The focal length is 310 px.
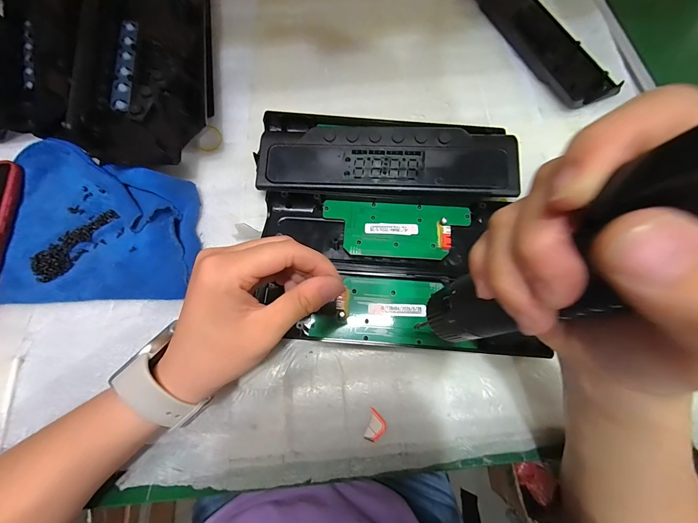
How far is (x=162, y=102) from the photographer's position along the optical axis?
30.1cm

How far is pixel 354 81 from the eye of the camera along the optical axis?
366mm

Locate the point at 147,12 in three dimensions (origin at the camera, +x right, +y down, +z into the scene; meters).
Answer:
(-0.226, -0.279, 0.343)

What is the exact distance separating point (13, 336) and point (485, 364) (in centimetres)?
40.6

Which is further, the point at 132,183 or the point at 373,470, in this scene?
the point at 132,183

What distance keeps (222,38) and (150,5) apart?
0.078 meters

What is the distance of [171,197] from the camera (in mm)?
291

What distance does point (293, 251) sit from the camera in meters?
0.184

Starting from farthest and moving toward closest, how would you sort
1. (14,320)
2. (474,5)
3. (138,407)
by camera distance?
(474,5)
(14,320)
(138,407)

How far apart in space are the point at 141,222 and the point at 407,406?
0.289m

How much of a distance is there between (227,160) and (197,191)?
5.0 cm

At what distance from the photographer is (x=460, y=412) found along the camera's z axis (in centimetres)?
24.5

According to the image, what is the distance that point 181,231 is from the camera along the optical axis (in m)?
0.292

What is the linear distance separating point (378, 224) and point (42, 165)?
1.144ft

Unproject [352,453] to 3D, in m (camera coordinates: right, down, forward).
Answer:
(0.003, 0.149, 0.238)

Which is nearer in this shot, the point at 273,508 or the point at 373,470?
the point at 373,470

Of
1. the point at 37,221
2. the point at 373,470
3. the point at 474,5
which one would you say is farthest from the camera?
the point at 474,5

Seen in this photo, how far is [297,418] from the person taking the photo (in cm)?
24.3

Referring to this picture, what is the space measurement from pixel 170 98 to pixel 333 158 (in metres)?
0.174

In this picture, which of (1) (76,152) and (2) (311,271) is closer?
(2) (311,271)

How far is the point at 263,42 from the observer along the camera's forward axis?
383mm

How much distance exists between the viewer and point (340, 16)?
0.391 metres

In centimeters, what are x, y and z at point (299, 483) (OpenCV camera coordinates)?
(-3.8, 16.9, 23.3)
